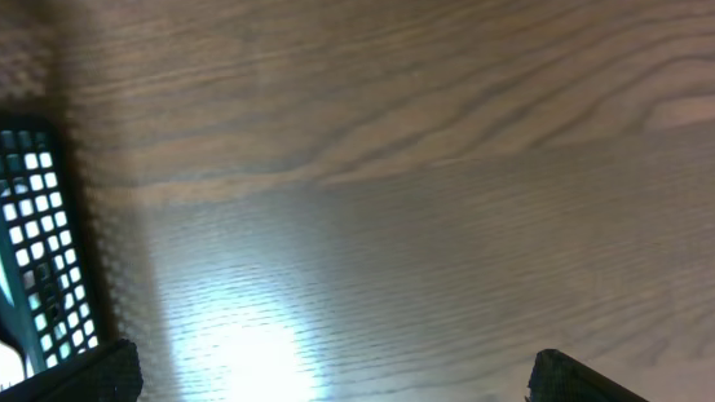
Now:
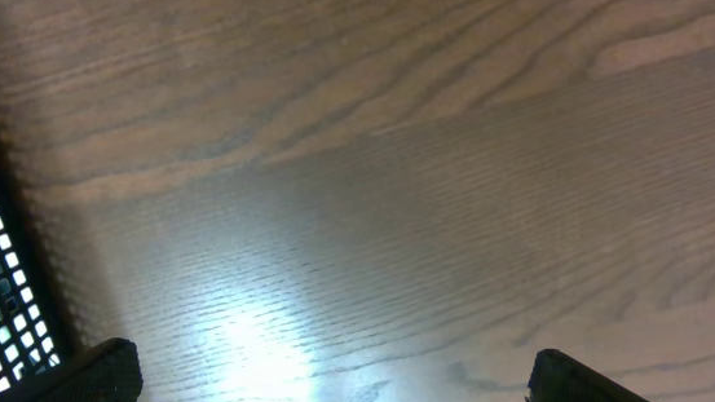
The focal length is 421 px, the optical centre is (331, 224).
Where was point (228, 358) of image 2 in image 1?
[265, 372]
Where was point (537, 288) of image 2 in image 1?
[575, 327]
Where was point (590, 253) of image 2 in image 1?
[629, 298]
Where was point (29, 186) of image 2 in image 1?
[91, 185]
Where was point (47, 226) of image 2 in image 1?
[104, 226]
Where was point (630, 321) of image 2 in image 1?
[662, 367]
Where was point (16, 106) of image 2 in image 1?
[91, 106]
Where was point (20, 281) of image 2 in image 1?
[75, 278]
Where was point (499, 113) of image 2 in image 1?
[556, 155]
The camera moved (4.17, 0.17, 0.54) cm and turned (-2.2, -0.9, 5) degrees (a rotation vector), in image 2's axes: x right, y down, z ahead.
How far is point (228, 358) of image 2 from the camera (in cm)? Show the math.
Match in image 1: (265, 372)
Lens distortion: small
Without the rotation = (265, 372) rotated by (2.2, 0.9, -5) degrees = (285, 359)
Disparity in x = 285 - 228 = 57 px
Pixels from centre = 285 - 331 = -46 px
Depth = (focal length * move right - pixels from centre * move ahead) / disparity = (421 * 4.17 - (-46) * 0.54) / 57 = (1755.57 - (-24.84)) / 57 = 1780.41 / 57 = 31.2 cm
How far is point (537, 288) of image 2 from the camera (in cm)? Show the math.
Match in image 1: (575, 327)
Lens distortion: small
Without the rotation = (575, 327) rotated by (2.2, 0.9, -5) degrees = (589, 289)
Disparity in x = 589 - 537 = 52 px
Pixels from centre = 589 - 331 = 258 px
Depth = (focal length * move right - pixels from centre * move ahead) / disparity = (421 * 4.17 - 258 * 0.54) / 52 = (1755.57 - 139.32) / 52 = 1616.25 / 52 = 31.1 cm
